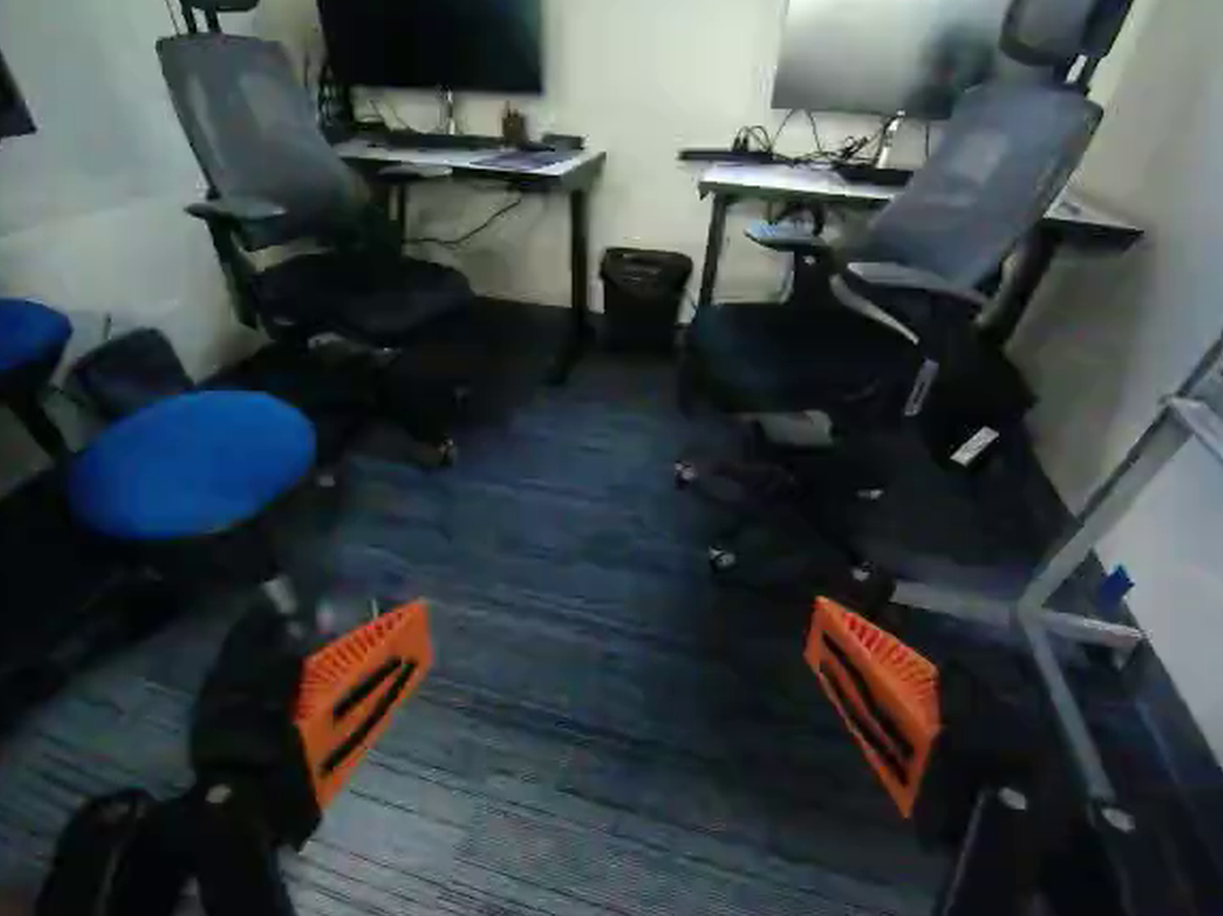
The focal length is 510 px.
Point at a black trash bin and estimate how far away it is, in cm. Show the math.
Position in the image: (643, 282)
Opposite edges: (604, 298), (679, 304)
Span in the image = √((679 − 604)² + (304 − 298)²) = 75 px
True span ≈ 31.6 cm
Distance = focal length × true span ÷ span in the image = 510 × 31.6 ÷ 75 = 214.9 cm
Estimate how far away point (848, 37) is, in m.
1.509
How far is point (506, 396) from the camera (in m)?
1.970
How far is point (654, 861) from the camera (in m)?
0.859
